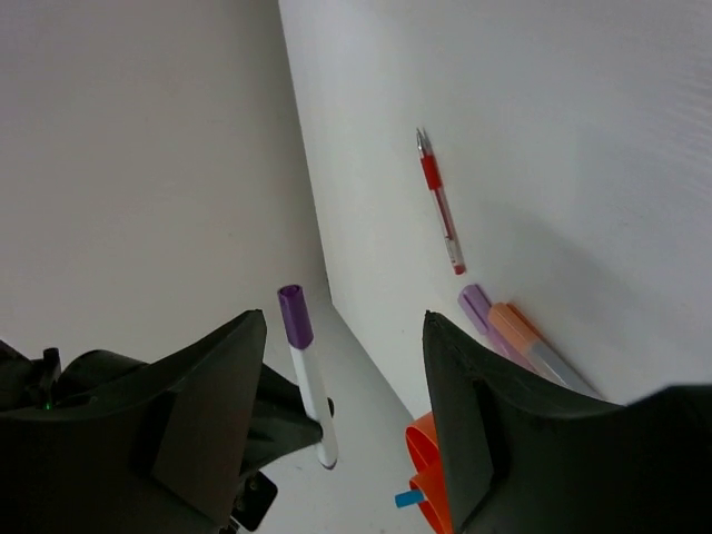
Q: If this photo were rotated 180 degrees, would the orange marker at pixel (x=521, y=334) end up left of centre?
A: yes
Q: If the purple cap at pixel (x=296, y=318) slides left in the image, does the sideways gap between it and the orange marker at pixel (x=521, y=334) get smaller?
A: no
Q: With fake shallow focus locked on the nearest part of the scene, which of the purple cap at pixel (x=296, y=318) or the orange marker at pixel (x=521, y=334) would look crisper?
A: the purple cap
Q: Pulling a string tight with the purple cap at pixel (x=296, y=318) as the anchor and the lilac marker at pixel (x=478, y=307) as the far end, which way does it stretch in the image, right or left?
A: right
